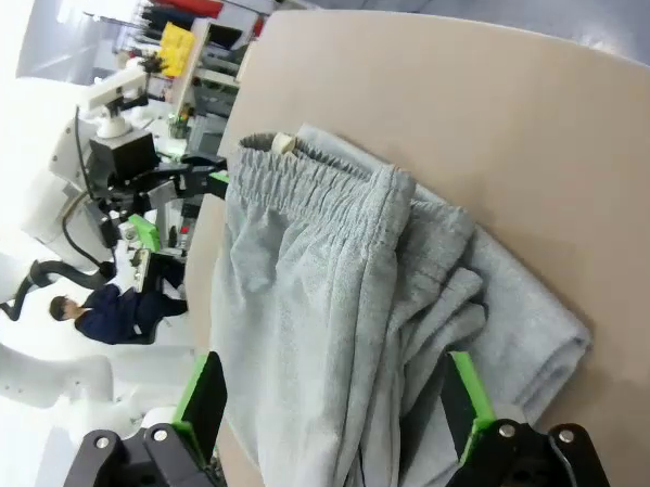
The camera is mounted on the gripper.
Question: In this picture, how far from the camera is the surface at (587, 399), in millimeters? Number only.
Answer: 123

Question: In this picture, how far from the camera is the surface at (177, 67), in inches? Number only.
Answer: 83.8

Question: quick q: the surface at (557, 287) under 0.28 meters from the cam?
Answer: yes

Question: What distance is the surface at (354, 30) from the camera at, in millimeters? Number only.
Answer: 346

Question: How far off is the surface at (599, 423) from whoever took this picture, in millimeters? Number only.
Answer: 115

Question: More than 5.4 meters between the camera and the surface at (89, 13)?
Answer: no

